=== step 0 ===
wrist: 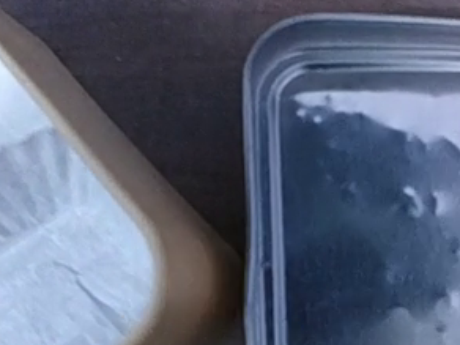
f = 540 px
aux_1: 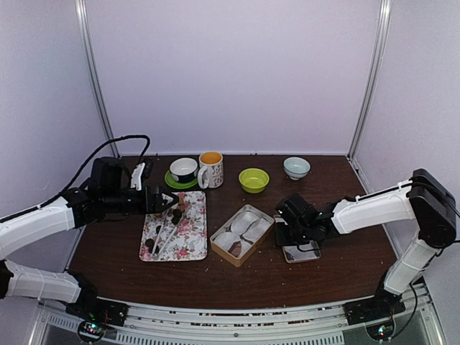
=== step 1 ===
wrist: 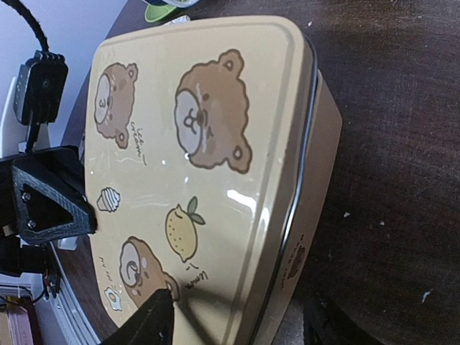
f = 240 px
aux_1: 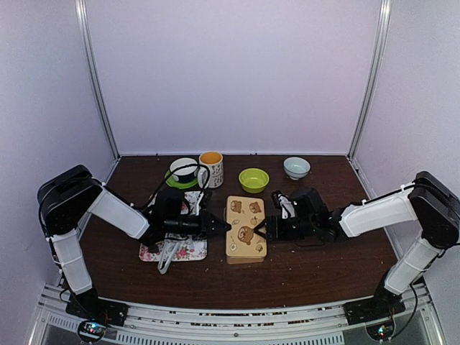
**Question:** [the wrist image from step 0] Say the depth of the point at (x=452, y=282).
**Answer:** 96 millimeters

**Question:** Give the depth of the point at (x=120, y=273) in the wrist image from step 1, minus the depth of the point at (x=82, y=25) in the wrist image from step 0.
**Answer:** -23 millimeters

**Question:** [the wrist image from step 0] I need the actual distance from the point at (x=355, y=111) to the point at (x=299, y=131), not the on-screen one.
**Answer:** 12 millimeters

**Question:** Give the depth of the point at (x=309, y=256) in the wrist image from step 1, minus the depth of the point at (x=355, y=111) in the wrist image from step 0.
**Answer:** 25 millimeters

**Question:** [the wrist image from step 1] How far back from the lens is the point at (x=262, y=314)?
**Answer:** 91 millimeters

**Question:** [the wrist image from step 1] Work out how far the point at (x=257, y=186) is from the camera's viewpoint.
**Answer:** 73 millimeters

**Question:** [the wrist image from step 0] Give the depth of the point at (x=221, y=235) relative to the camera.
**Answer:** 118 millimeters

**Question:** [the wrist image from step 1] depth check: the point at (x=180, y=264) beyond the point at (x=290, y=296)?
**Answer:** no

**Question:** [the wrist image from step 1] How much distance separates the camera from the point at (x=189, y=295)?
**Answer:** 91 millimeters

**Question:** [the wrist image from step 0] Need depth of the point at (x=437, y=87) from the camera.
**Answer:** 106 millimeters

